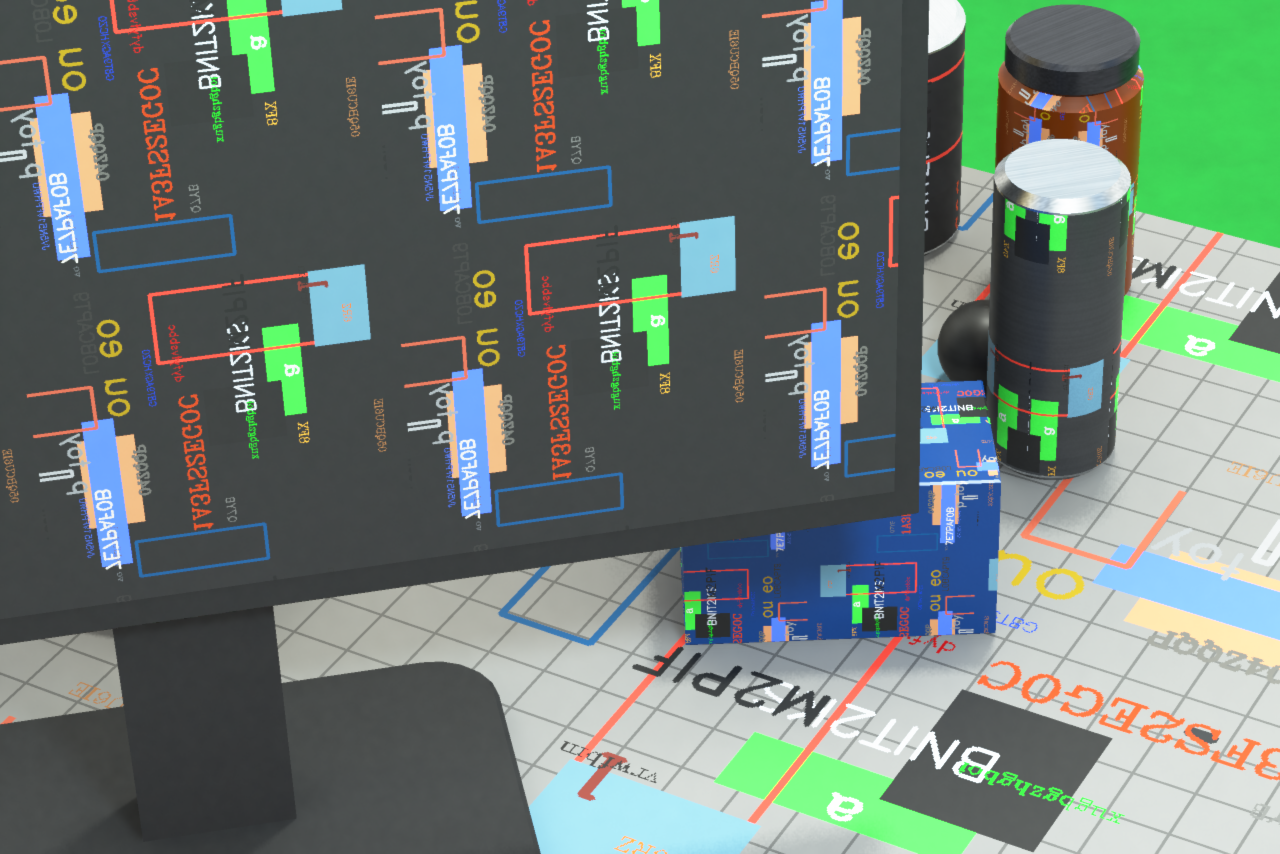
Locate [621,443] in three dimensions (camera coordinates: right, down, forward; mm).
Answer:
(-6, 6, 1209)

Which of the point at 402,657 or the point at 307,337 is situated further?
the point at 402,657

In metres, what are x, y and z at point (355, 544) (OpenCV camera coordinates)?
(-0.096, 0.040, 1.211)

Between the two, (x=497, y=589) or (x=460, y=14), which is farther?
(x=497, y=589)

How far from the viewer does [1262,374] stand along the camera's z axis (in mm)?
1514

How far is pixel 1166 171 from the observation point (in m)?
2.957

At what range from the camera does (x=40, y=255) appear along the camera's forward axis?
3.684ft

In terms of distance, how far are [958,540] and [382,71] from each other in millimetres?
348

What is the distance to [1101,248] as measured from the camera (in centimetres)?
139.3

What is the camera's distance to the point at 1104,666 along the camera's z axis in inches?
53.54

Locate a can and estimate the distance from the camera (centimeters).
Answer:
(1056, 307), 140.4 centimeters

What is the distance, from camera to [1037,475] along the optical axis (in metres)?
1.452

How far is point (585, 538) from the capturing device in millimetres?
1229

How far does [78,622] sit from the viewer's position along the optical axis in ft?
3.960

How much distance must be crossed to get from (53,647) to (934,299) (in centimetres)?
42.3

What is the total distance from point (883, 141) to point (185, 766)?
33.5 centimetres

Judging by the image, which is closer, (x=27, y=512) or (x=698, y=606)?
(x=27, y=512)

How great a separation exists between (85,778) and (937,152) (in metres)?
0.486
